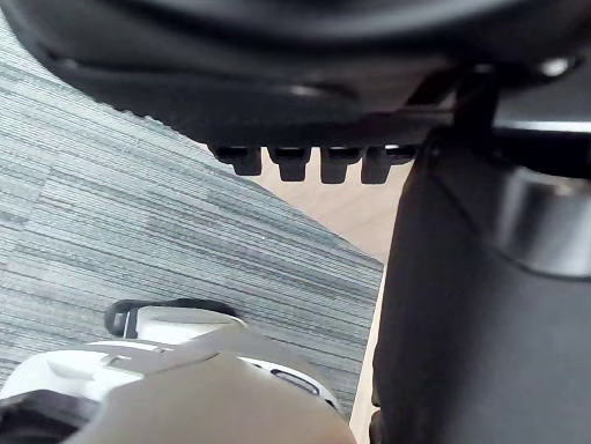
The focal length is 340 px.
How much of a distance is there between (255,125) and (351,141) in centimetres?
2.3

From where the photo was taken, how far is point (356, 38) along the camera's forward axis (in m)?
0.04

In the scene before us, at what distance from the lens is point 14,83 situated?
0.55 meters

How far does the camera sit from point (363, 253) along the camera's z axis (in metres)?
0.67

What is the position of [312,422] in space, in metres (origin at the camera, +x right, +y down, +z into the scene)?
(0.004, 0.048, 0.082)

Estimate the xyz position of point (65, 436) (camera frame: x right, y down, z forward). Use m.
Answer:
(-0.046, 0.043, 0.071)

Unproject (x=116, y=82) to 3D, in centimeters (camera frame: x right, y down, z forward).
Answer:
(-2.6, -2.0, 5.1)

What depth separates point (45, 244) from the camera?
1.744 ft

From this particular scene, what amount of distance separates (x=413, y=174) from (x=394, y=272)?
0.060 feet

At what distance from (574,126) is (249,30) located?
43 mm

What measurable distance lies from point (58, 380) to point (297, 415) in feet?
0.20

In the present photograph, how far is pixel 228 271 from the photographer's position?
59.8cm

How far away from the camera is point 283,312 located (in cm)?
61.4

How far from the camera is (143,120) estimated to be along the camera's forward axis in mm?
589

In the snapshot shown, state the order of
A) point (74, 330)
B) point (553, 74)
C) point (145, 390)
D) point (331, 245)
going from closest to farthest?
point (553, 74), point (145, 390), point (74, 330), point (331, 245)

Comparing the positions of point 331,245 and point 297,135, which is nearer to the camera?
point 297,135

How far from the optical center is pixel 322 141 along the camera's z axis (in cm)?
8.5

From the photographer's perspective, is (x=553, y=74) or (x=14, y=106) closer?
(x=553, y=74)

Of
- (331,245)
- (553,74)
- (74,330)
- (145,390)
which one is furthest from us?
(331,245)

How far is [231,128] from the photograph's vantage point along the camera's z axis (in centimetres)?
8.3

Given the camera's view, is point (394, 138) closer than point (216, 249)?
Yes

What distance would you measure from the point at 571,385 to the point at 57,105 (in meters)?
0.69
